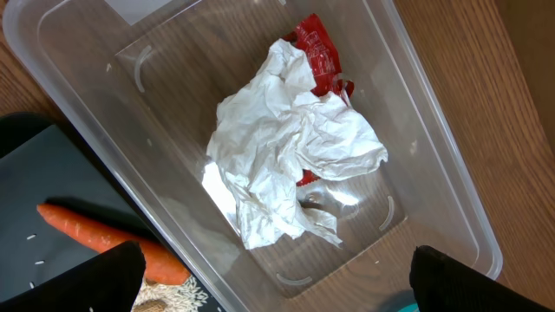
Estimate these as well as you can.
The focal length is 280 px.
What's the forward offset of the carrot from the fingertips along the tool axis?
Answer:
105 mm
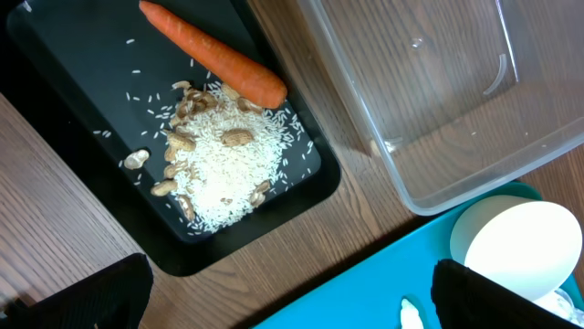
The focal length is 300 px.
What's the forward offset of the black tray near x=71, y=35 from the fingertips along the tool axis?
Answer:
191 mm
